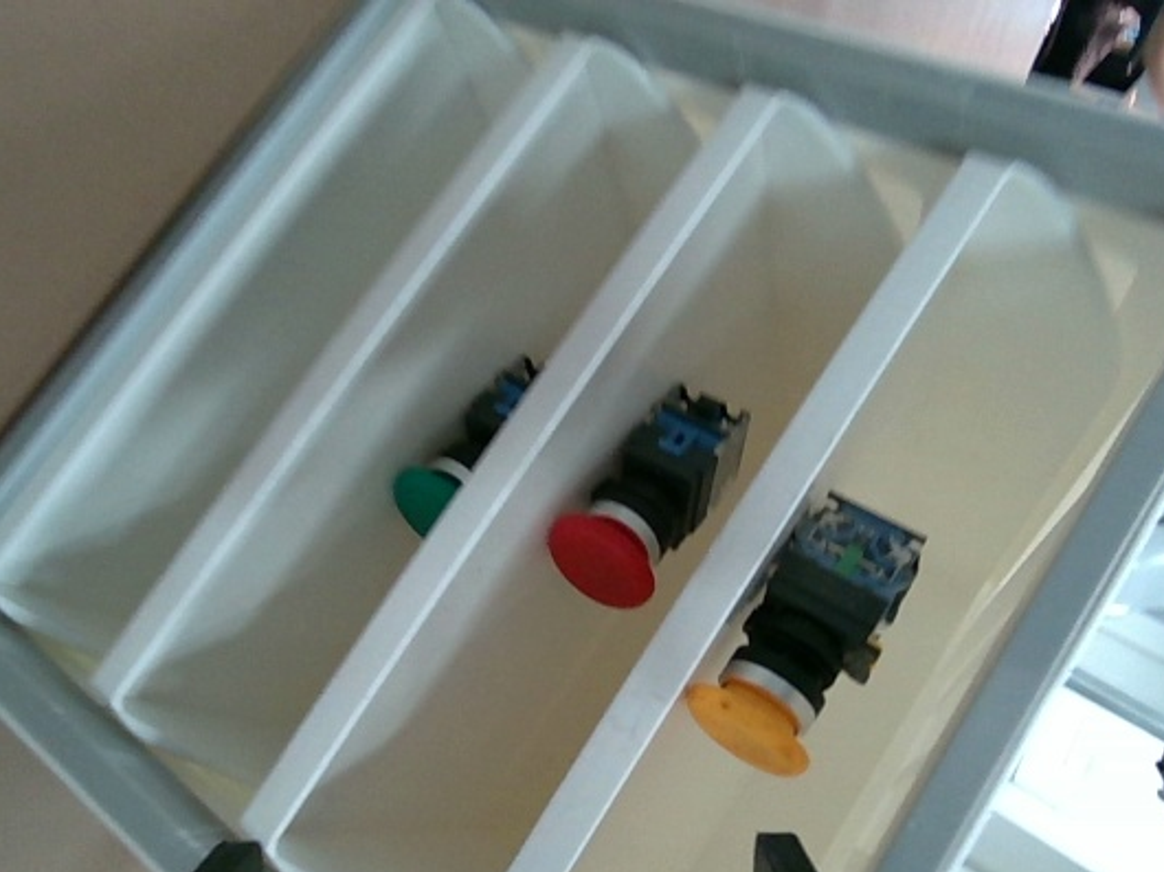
(1) In the image, should the red button at (605, 556) move up or down to reach the orange-yellow button at (756, 721)?
Solution: down
(2) With the gripper camera view in mind, would the red button at (605, 556) be wider than 20 mm? Reply YES or NO.
Solution: YES
